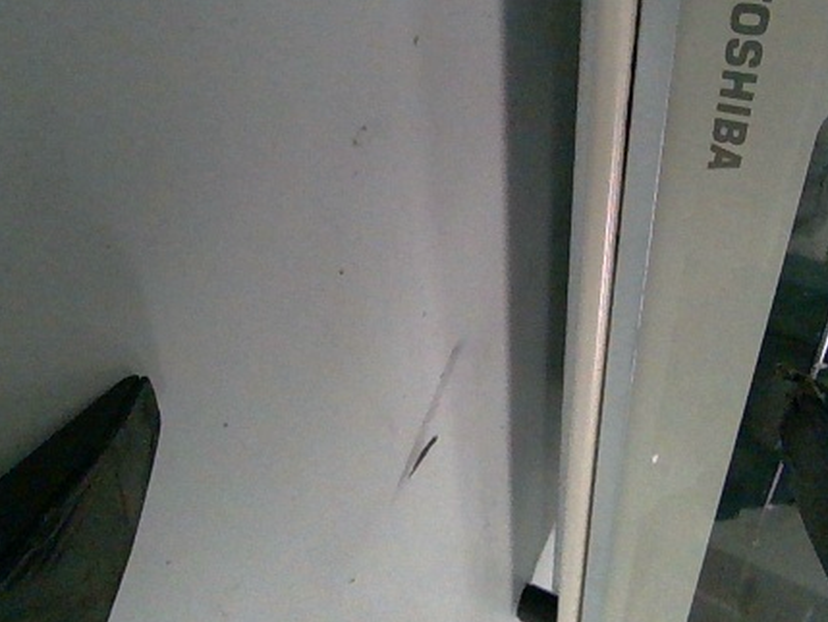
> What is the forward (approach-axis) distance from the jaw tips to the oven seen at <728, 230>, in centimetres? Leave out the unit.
6.0
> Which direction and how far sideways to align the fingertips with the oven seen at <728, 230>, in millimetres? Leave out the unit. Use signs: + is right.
+64
